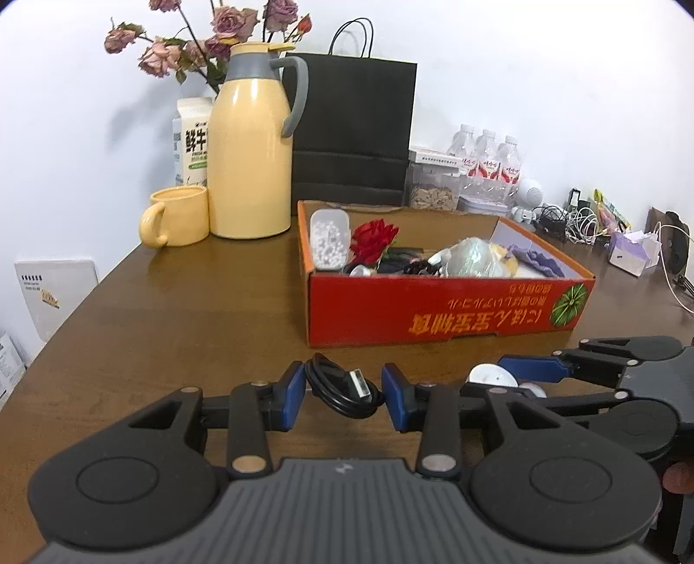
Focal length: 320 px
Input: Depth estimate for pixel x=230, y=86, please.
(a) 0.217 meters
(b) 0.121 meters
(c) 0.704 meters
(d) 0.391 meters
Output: (d) 0.391 meters
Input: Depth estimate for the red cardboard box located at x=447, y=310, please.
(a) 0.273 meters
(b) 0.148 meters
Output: (a) 0.273 meters
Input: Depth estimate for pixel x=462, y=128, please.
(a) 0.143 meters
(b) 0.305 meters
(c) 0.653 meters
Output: (c) 0.653 meters
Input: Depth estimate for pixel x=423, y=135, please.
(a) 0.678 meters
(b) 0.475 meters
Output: (a) 0.678 meters
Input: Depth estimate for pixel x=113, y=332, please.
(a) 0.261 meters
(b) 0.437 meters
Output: (a) 0.261 meters
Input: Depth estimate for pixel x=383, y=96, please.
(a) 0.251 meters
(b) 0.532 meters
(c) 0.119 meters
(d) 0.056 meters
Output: (b) 0.532 meters
